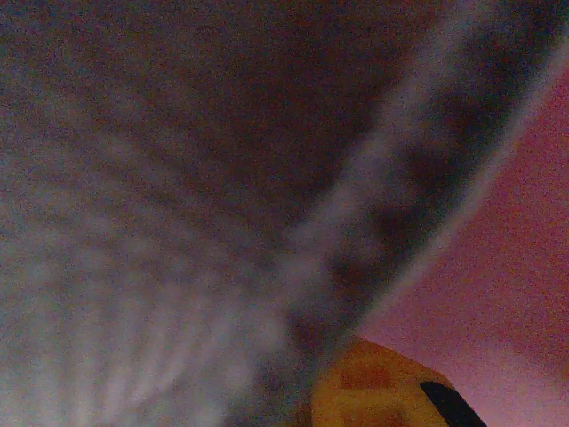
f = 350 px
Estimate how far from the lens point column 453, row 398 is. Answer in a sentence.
The camera's distance to point column 453, row 398 comes out to 2 inches.
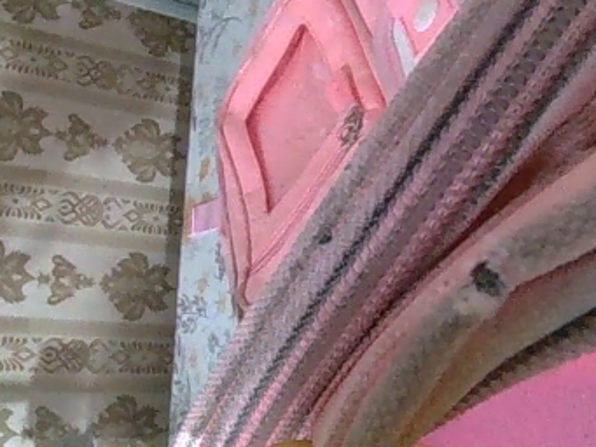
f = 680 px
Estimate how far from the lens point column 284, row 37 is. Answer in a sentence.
The camera's distance to point column 284, row 37 comes out to 14 inches.
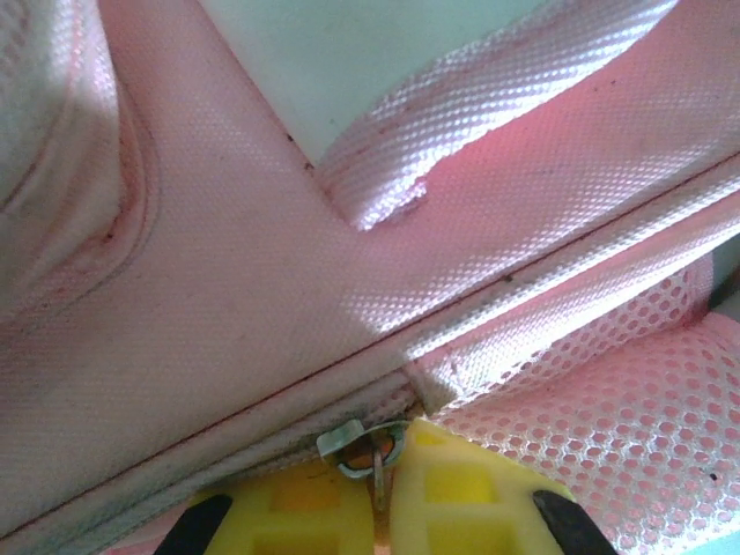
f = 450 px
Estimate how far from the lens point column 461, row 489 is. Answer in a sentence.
The camera's distance to point column 461, row 489 comes out to 3 inches.
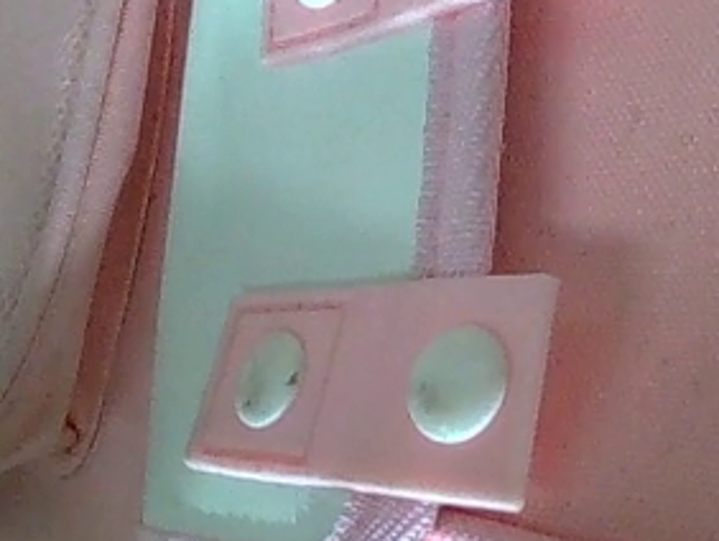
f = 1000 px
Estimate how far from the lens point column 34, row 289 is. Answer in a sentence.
The camera's distance to point column 34, row 289 comes out to 7 inches.
